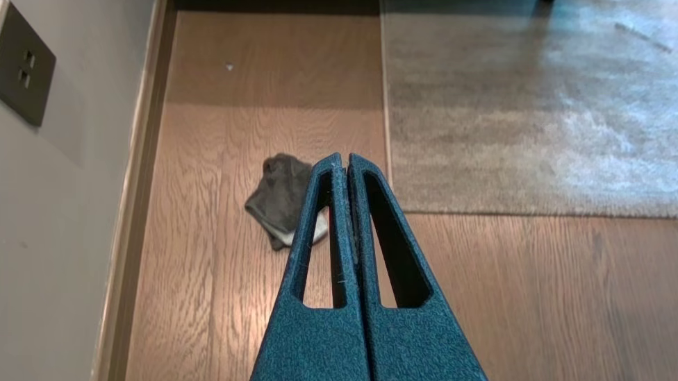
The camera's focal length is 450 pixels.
Depth-wise, of the surface at [658, 198] and the surface at [155, 370], the nearer is the surface at [155, 370].
The camera sees the surface at [554, 117] at a depth of 846 mm.
Comparing how far the surface at [508, 83] and the surface at [48, 337] are from the camera, the nearer is the surface at [48, 337].
In this image, the depth of the surface at [412, 119] is roughly 821 mm.
distance from the surface at [554, 117] to the surface at [658, 198] is roughly 215 mm
